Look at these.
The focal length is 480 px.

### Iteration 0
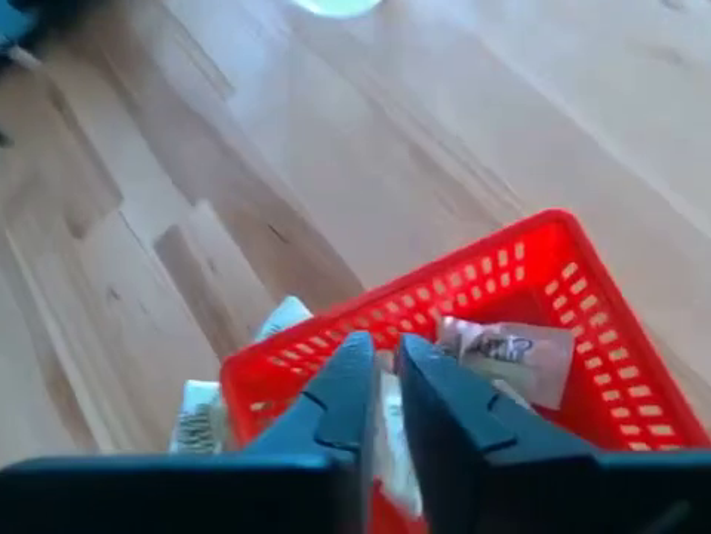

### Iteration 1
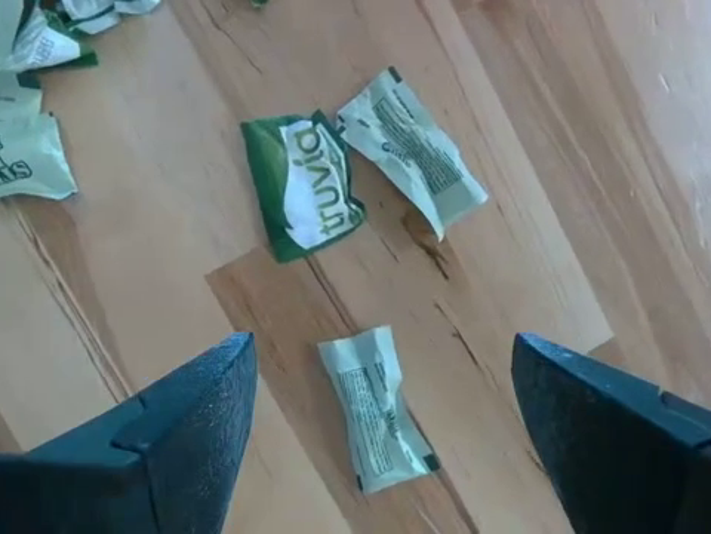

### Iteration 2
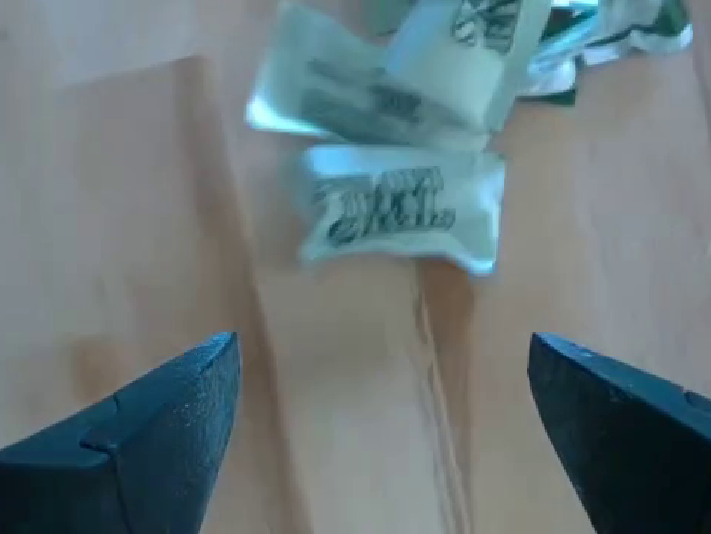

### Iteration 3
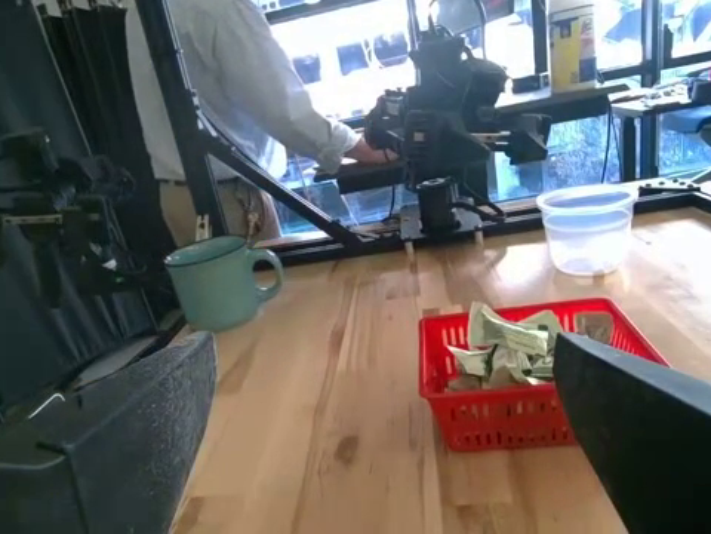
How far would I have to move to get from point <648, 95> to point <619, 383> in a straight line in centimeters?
287.2 centimetres
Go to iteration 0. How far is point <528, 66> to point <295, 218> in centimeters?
15.0 centimetres
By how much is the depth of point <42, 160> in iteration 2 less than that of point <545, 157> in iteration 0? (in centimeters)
11.2 centimetres
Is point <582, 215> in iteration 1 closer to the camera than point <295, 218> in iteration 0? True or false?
true
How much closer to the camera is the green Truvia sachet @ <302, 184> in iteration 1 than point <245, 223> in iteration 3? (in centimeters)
63.4 centimetres
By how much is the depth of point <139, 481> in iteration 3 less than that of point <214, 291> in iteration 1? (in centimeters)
10.3 centimetres
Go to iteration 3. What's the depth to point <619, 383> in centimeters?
8.6 centimetres
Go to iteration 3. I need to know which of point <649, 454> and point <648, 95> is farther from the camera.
point <648, 95>
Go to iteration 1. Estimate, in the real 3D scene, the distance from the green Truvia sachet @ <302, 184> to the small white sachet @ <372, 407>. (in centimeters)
8.7 centimetres
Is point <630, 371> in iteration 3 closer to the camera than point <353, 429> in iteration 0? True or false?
false
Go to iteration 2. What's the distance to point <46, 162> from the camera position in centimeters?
13.1 centimetres
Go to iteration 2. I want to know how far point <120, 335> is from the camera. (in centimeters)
13.3 centimetres
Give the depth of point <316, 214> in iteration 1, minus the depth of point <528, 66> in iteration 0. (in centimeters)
-8.2 centimetres
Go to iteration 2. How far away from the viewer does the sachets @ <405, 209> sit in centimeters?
12.2 centimetres
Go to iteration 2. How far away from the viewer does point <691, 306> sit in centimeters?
12.9 centimetres
